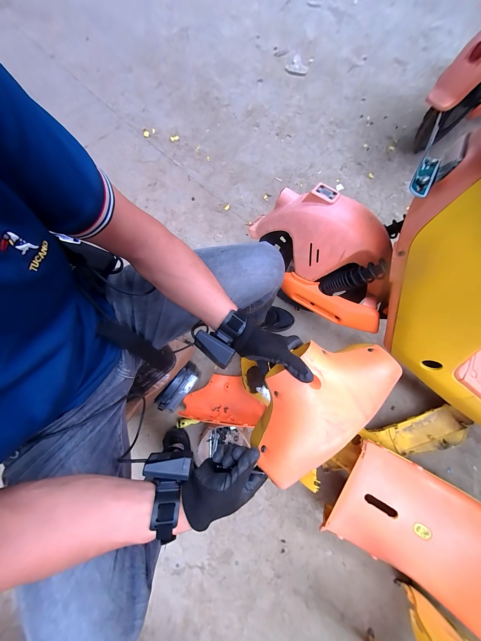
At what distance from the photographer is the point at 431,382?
1.906 ft

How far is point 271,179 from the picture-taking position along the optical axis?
3.310 feet

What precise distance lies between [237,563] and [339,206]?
3.726 ft

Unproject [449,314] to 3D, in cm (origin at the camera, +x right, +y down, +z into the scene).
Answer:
(42.9, -1.3, 42.0)

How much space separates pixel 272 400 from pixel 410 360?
46.3 centimetres

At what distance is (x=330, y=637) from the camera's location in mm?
662

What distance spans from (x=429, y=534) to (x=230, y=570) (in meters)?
0.625

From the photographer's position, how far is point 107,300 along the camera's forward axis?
0.373m

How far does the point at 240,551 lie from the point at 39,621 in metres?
0.657

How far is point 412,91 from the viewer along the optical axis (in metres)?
1.074

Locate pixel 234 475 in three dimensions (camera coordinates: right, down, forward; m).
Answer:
(-0.008, 0.232, 0.306)

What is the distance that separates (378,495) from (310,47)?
2.000m

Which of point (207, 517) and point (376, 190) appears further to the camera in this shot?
point (376, 190)

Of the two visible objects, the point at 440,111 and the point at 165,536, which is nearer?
the point at 165,536

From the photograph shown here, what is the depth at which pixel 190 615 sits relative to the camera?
26.02 inches

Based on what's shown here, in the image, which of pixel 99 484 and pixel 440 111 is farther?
pixel 440 111

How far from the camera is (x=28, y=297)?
198mm

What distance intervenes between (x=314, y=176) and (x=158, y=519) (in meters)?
1.310

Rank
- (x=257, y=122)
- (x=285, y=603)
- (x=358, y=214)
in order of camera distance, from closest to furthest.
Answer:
(x=358, y=214)
(x=285, y=603)
(x=257, y=122)

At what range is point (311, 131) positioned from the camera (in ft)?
3.433

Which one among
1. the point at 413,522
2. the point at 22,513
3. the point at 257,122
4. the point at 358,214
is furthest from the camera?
the point at 257,122

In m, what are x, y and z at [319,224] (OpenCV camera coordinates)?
(0.192, -0.234, 0.497)

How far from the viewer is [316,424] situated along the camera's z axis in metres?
0.315
